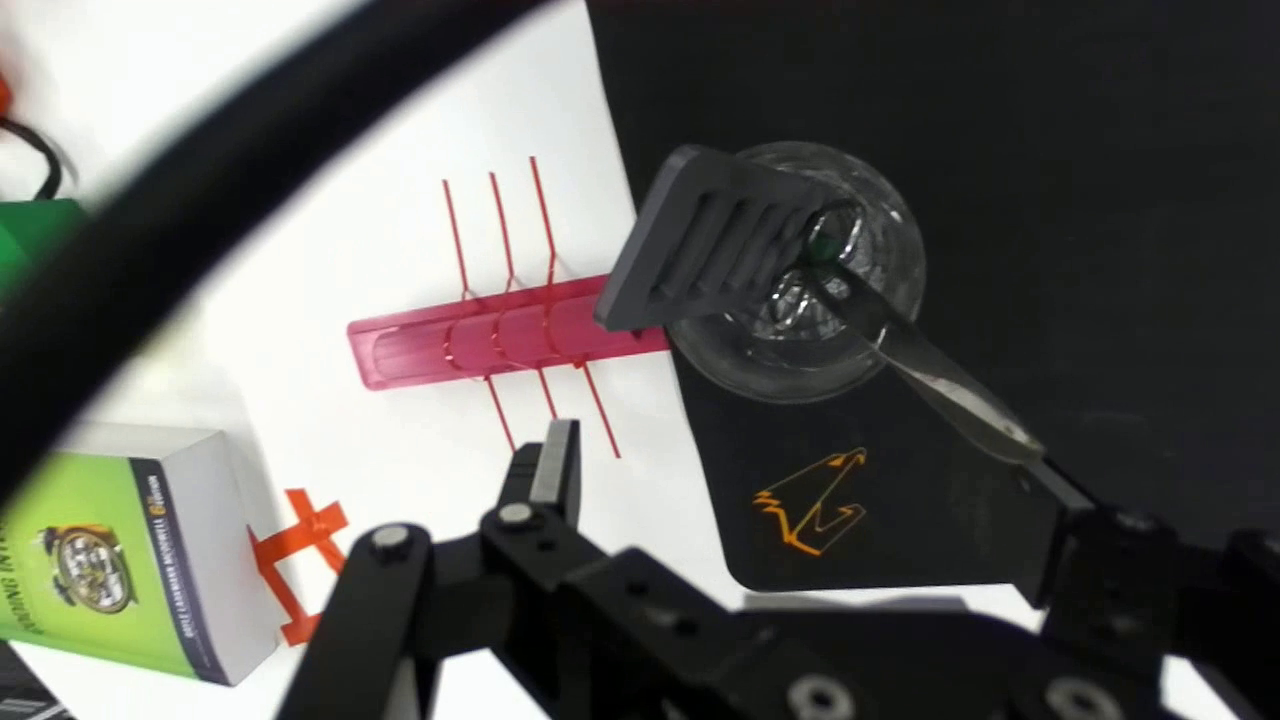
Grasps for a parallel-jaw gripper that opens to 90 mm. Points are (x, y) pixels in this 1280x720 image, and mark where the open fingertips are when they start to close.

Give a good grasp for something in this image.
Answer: [[689, 367], [925, 230]]

